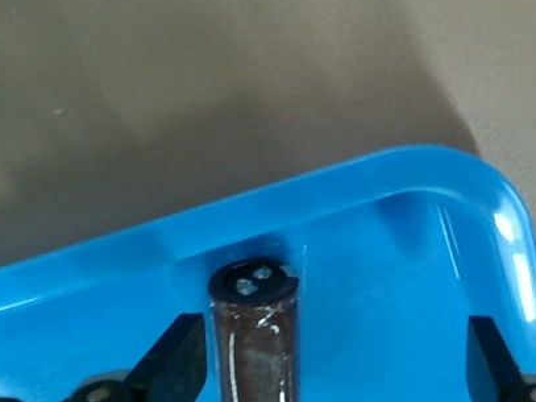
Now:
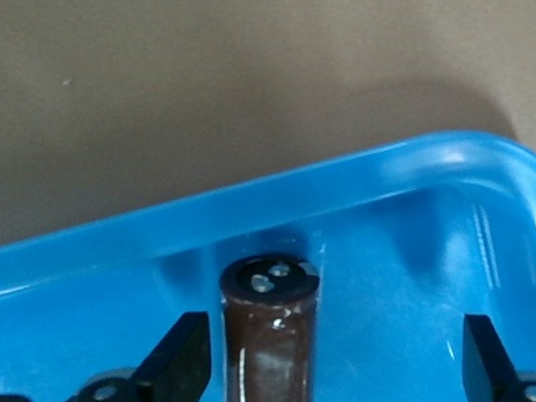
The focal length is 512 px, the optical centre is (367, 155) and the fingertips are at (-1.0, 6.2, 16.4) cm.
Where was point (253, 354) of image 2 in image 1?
[240, 351]
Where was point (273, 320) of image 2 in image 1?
[257, 320]
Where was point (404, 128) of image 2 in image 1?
[373, 141]
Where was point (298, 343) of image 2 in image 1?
[282, 339]
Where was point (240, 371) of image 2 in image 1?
[230, 366]
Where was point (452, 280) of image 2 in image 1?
[423, 274]
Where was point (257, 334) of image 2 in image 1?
[243, 332]
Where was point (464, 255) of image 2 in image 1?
[432, 251]
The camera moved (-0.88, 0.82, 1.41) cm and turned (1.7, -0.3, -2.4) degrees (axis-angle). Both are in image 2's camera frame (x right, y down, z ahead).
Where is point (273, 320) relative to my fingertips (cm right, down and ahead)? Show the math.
Match in image 1: (257, 320)
Lens distortion: small
With the camera's turn undone = (257, 320) rotated by (-1.7, 0.3, 2.4) degrees = (252, 332)
Parallax in x = 252 - 273 = -21 px
Pixels from centre = 252 - 367 = -115 px
Depth = (focal length * move right - pixels from centre * move ahead) / parallax = (512 * (-0.88) - (-115) * 1.41) / (-21) = (-450.56 - (-162.15)) / (-21) = -288.41 / (-21) = 13.7 cm
Right of the camera = (x - centre x) * depth / focal length = (273 - 367) * 13.7 / 512 = -2.5 cm
Down from the camera = (y - centre y) * depth / focal length = (320 - 155) * 13.7 / 512 = 4.4 cm
Offset = (right, down, depth) - fingertips = (-2.5, 4.4, 13.7) - (-1.0, 6.2, 16.4) = (-1.5, -1.8, -2.7) cm
Would closing now pinch that exact spot? no
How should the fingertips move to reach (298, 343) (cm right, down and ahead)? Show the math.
Match in image 1: (282, 339)
Lens distortion: small
With the camera's turn undone = (282, 339) rotated by (-1.7, 0.3, 2.4) degrees = (276, 352)
Parallax in x = 276 - 298 = -22 px
Pixels from centre = 276 - 367 = -91 px
Depth = (focal length * move right - pixels from centre * move ahead) / parallax = (512 * (-0.88) - (-91) * 1.41) / (-22) = (-450.56 - (-128.31)) / (-22) = -322.25 / (-22) = 14.6 cm
Right of the camera = (x - centre x) * depth / focal length = (298 - 367) * 14.6 / 512 = -2.0 cm
Down from the camera = (y - centre y) * depth / focal length = (343 - 155) * 14.6 / 512 = 5.4 cm
Offset = (right, down, depth) - fingertips = (-2.0, 5.4, 14.6) - (-1.0, 6.2, 16.4) = (-1.0, -0.8, -1.8) cm
Would closing now pinch that exact spot? yes
